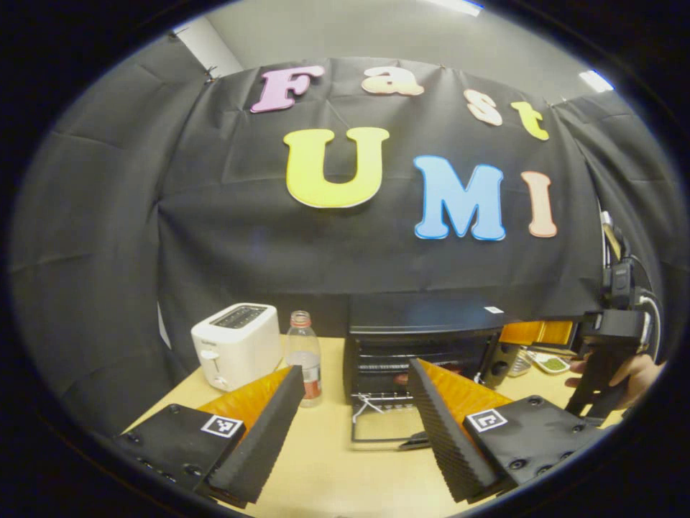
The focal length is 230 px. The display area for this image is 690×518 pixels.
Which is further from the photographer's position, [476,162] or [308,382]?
[476,162]

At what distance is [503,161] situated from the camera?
2.156ft

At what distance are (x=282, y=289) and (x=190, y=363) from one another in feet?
2.037

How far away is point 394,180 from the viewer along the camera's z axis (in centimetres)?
67.2

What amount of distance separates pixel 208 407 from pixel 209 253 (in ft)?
2.400

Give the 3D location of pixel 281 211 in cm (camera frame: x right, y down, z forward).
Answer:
(-19.5, -16.7, 67.2)

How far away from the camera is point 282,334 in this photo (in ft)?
2.398

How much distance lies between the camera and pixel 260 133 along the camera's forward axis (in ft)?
2.210

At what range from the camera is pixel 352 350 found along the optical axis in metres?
0.363

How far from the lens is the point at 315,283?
0.705 m

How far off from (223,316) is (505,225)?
931 mm

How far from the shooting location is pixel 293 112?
2.206 feet

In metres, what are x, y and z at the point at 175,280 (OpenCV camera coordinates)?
(-0.629, 0.084, 0.682)

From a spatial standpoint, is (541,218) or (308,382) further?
(541,218)

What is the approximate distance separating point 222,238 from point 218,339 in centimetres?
43.8

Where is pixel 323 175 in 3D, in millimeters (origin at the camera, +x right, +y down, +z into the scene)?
(-67, -297, 679)

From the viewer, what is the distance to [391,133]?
0.665m

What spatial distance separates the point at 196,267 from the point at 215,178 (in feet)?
1.181

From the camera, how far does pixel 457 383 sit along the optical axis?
98 millimetres

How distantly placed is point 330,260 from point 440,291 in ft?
1.232

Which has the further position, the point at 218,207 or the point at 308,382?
the point at 218,207
